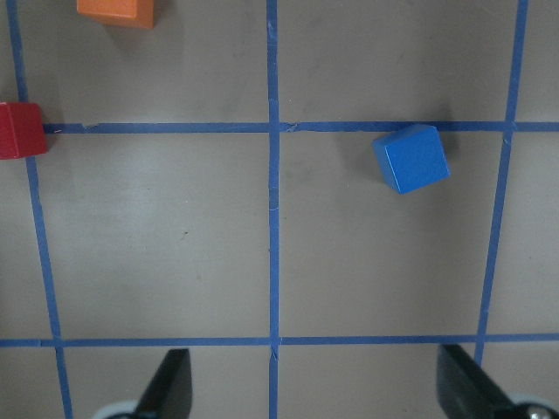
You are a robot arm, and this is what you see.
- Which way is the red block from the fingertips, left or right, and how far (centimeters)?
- 25.0 centimeters left
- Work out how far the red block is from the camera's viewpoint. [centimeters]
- Approx. 37.1 centimeters
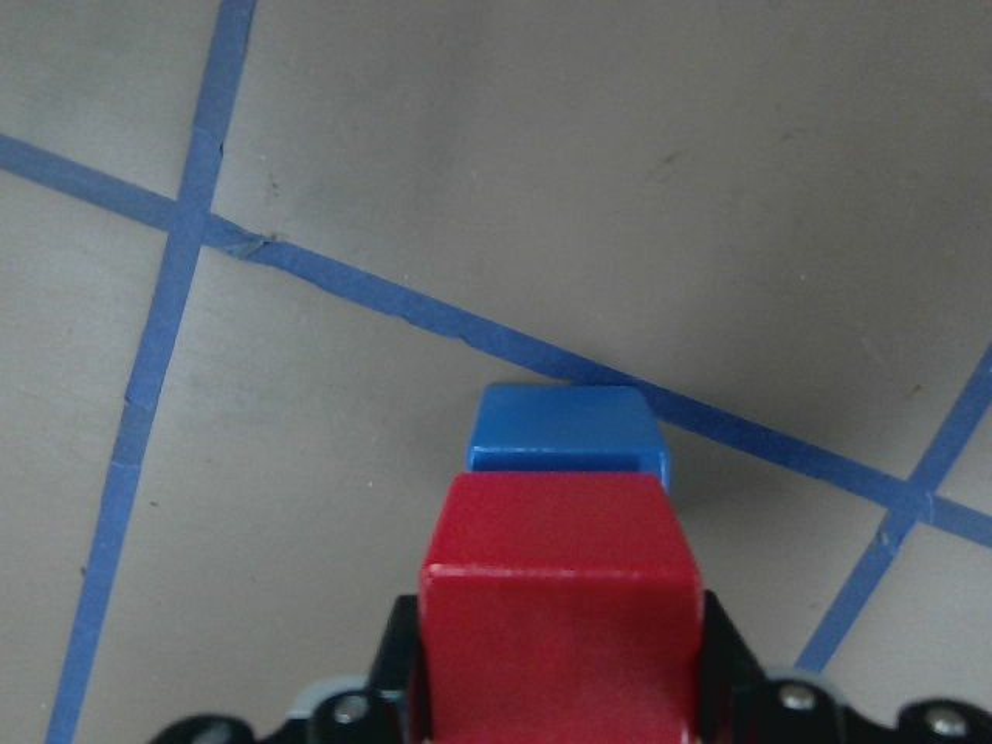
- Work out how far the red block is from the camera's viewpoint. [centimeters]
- Approx. 13.6 centimeters
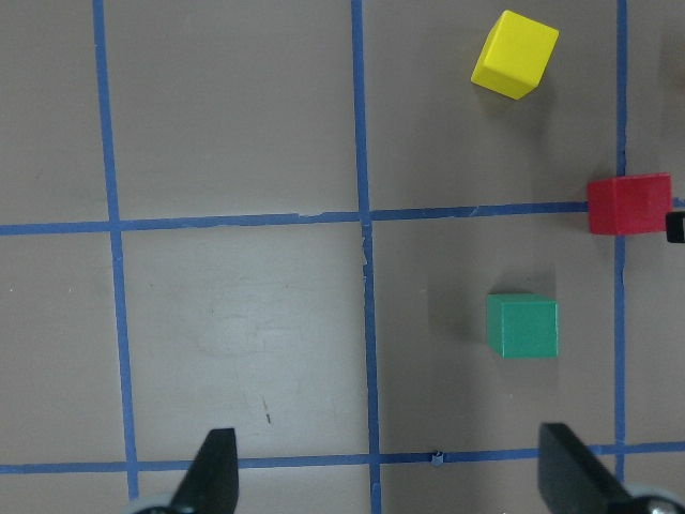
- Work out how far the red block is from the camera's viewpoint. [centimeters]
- Approx. 42.0 centimeters
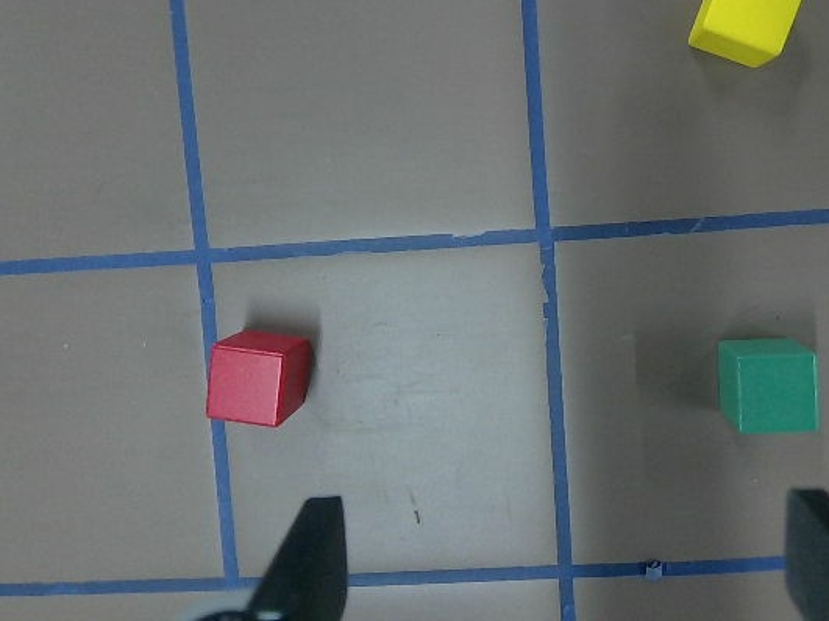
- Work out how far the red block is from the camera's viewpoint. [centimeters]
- Approx. 46.1 centimeters
